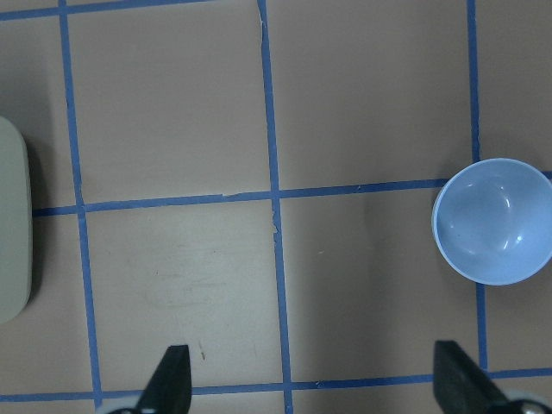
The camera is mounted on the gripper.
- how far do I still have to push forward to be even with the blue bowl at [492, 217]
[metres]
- 0.314 m from the fingertips.
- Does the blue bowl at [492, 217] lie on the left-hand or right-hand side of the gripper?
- For the blue bowl at [492, 217], it's right.
